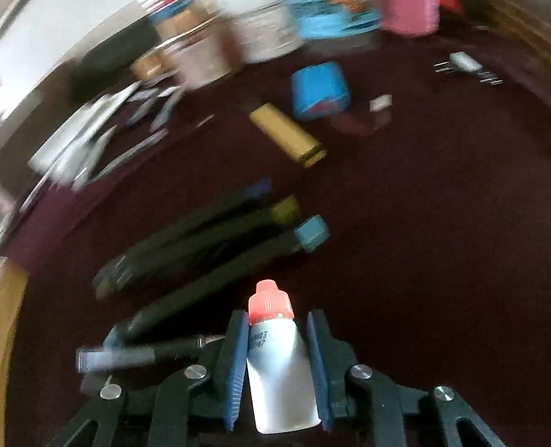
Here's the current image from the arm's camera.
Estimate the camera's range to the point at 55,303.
8.0 inches.
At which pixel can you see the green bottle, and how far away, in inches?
Can't see any green bottle.
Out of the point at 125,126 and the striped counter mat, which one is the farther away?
Not in view.
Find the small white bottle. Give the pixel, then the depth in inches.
278,378, 3.7 inches
